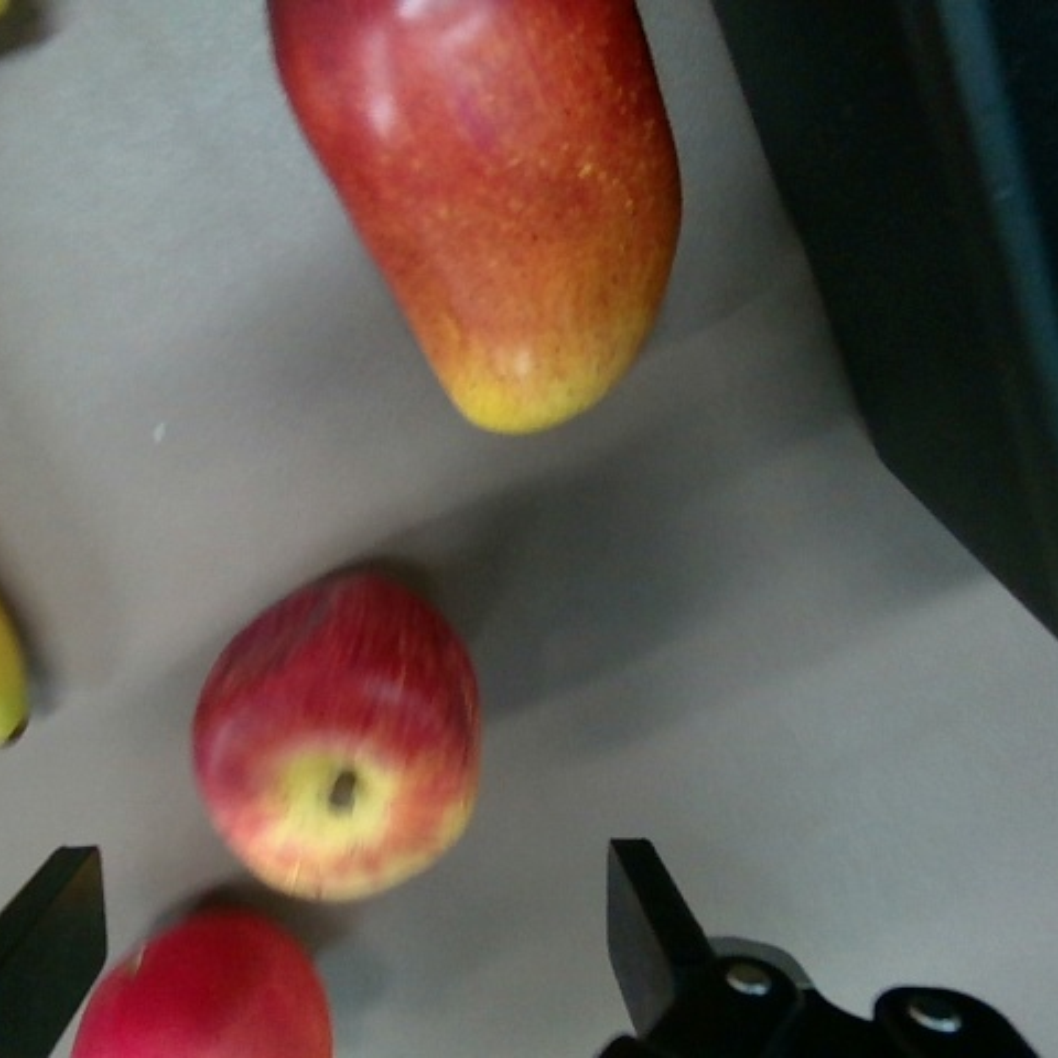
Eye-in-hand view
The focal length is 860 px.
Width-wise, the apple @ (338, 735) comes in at 2.7 inches.
